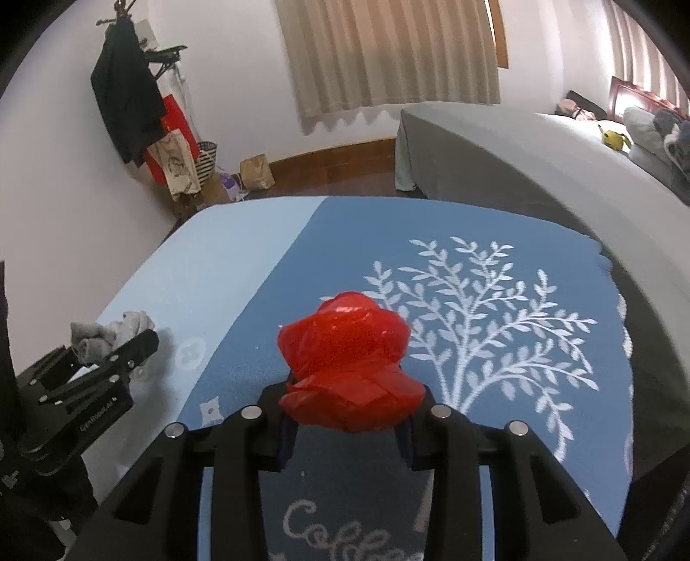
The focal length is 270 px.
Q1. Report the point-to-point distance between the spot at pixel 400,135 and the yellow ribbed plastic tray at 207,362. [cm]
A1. I can't answer that: there isn't a yellow ribbed plastic tray in the photo.

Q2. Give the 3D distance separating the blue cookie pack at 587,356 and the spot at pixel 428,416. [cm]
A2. This photo doesn't show any blue cookie pack.

